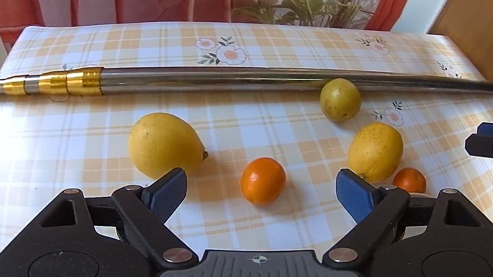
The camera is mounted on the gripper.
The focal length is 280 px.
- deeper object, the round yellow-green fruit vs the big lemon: round yellow-green fruit
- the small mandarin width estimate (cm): 3.7
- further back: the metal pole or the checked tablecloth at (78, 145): metal pole
